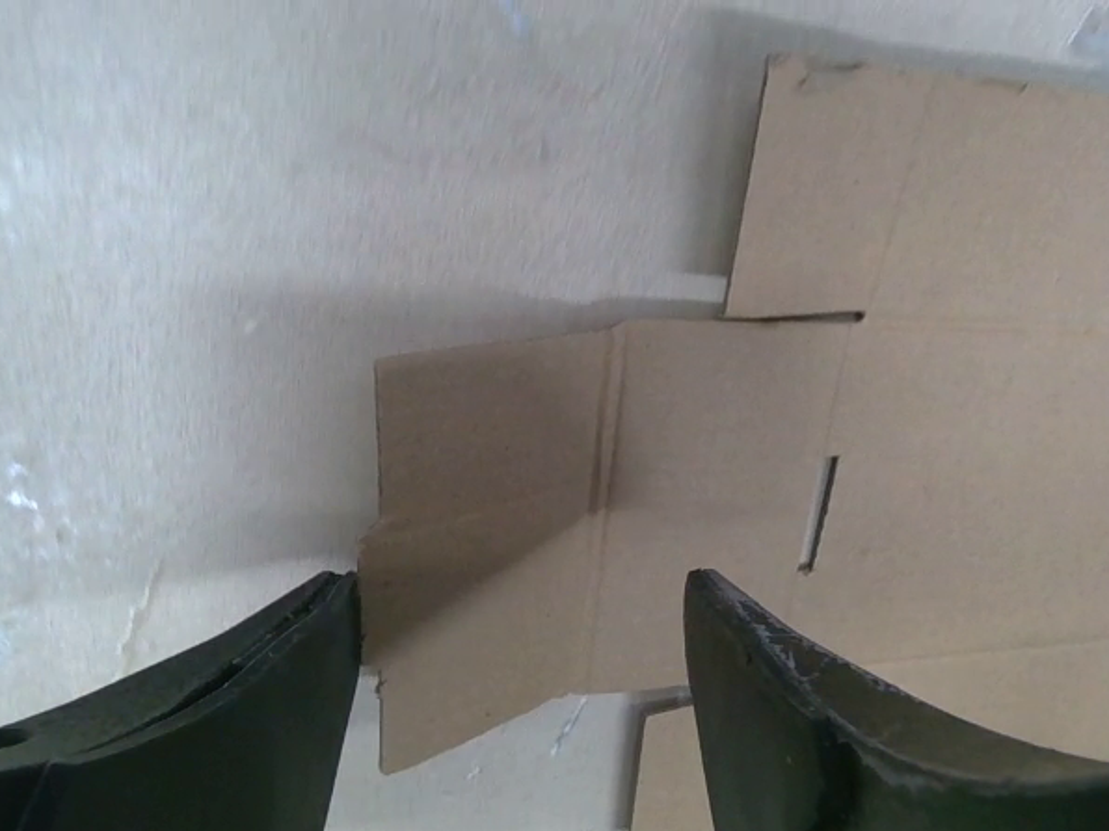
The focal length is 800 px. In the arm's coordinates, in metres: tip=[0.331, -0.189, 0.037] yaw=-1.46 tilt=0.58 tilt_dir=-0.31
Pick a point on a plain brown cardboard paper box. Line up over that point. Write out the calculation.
Plain brown cardboard paper box: at (1068, 404)
Spot straight below the gripper: (502, 551)
Offset right in the image ≈ 0.143 m
Offset up in the image ≈ 0.021 m
Image right, in the arm's axes = (cos(yaw), sin(yaw)) = (cos(-1.46), sin(-1.46)) = (0.111, -0.994)
Image up, in the arm's axes = (-sin(yaw), cos(yaw)) = (0.994, 0.111)
Move = offset right × image right + offset up × image up = 0.143 × (0.111, -0.994) + 0.021 × (0.994, 0.111) = (0.037, -0.140) m
Target = tip + move = (0.331, -0.189) + (0.037, -0.140) = (0.368, -0.329) m
Length of the move = √(0.037² + (-0.140)²) = 0.145 m
Lined up before the move (within 0.02 m)? 0.145 ≥ 0.02, so no
